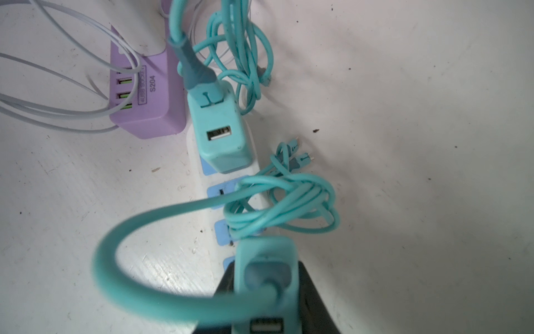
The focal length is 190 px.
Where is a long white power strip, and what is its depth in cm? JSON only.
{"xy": [215, 183], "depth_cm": 13.3}
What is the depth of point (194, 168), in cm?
13.7
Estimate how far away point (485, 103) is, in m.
0.170
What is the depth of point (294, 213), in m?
0.079
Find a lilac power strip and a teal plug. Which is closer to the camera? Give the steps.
Lilac power strip: at (151, 117), depth: about 14.3 cm
Teal plug: at (221, 136), depth: about 10.1 cm
Comparison: 10.1 < 14.3
Answer: teal plug
